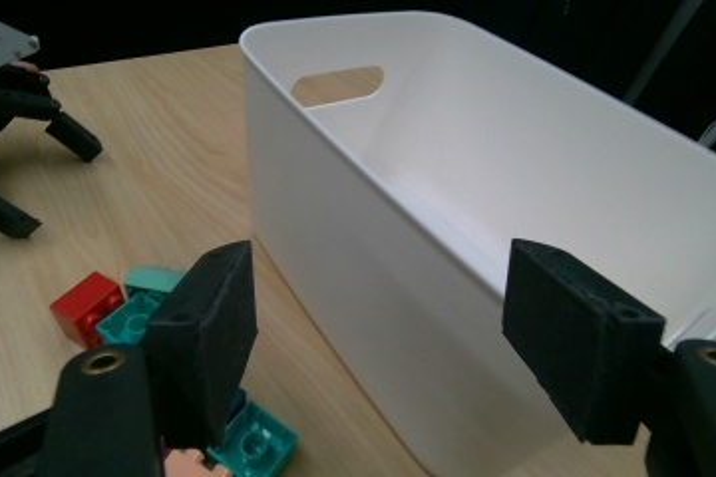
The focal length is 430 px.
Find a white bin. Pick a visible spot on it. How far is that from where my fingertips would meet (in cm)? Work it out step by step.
Where the fingertips would meet: pixel (377, 263), depth ≈ 11.2 cm
White bin: pixel (486, 154), depth ≈ 32.9 cm
Ahead = object depth - fingertip depth = 32.9 - 11.2 = 21.7 cm
Right of the fingertips ≈ 10.0 cm
Down from the fingertips ≈ -7.1 cm
Straight-line distance = sqrt(ahead^2 + right^2 + down^2) = sqrt(21.7^2 + 10.0^2 + (-7.1)^2) = 24.9 cm
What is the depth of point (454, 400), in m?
0.176
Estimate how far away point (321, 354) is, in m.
0.274
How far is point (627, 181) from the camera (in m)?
0.254
